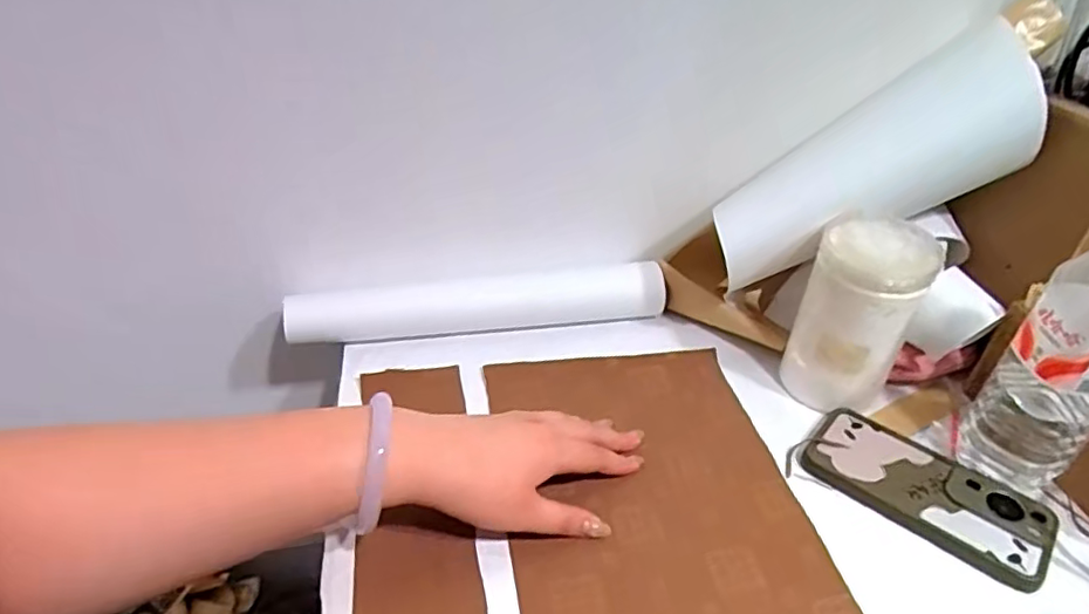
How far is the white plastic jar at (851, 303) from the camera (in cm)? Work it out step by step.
Edge pixels: (903, 219), (808, 407)
Physical size parallel to the image plane ≈ 17.1 cm
Size in pixels = √((903 - 808)² + (407 - 219)²) = 211 px
Focal length ≈ 670 px
Depth = focal length × physical size / size in pixels = 670 × 17.1 / 211 = 54.3 cm
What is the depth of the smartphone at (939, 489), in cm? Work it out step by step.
Edge pixels: (809, 434), (1050, 559)
Physical size parallel to the image plane ≈ 20.0 cm
Size in pixels = √((1050 - 809)² + (559 - 434)²) = 271 px
Depth = focal length × physical size / size in pixels = 670 × 20.0 / 271 = 49.4 cm
